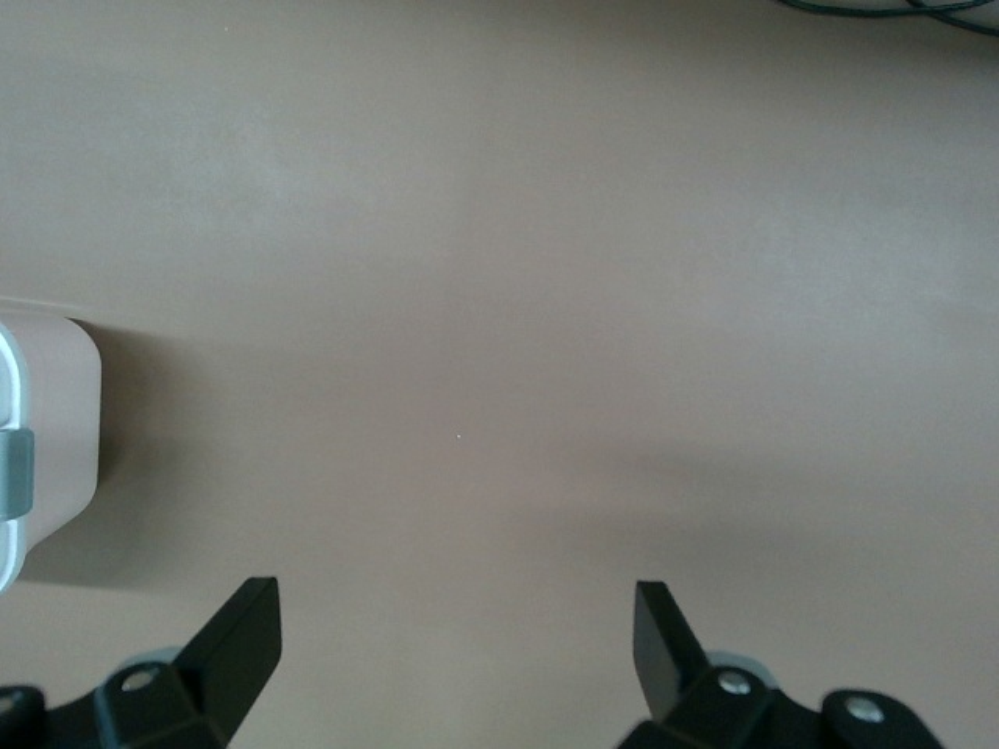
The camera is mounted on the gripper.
Is the lid less than 18 cm away from the gripper tips or not?
Answer: no
